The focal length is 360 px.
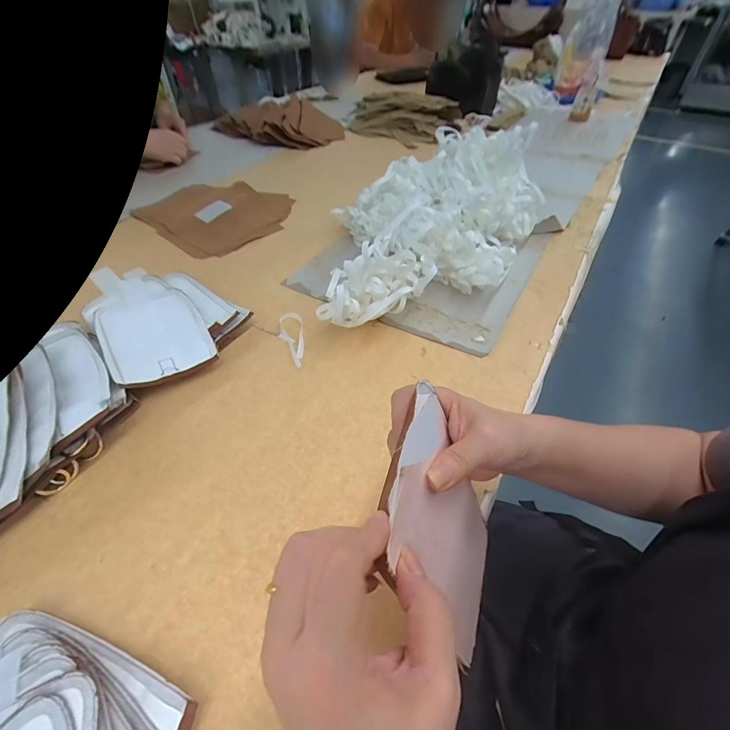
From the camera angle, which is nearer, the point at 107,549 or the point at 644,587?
the point at 644,587

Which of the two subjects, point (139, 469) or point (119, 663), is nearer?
point (119, 663)

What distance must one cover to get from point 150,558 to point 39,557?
10.2cm

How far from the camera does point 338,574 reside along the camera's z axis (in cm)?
13.8

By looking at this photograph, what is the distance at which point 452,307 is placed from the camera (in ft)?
1.881

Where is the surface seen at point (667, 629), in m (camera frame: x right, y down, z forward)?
(0.174, 0.152, 0.209)

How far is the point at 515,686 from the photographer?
1.013 feet

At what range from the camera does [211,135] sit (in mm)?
1068

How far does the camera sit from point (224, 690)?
269 mm

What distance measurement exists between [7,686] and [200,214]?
734 millimetres

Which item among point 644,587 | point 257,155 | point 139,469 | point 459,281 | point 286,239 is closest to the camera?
point 644,587

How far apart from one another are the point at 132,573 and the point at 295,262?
507 mm

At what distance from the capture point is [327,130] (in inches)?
42.71

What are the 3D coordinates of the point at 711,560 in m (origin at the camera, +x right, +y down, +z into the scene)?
(0.200, 0.113, 0.210)

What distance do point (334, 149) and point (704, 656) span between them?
3.725 feet

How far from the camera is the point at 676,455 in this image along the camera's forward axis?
291 millimetres

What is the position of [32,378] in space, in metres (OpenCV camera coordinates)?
(-0.360, 0.014, 0.394)

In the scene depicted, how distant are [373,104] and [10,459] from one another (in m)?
1.215

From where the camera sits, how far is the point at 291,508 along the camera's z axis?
1.184ft

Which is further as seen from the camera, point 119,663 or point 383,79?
point 383,79

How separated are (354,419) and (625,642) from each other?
0.291 metres

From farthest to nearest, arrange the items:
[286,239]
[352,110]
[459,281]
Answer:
[352,110]
[286,239]
[459,281]

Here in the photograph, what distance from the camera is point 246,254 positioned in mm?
682
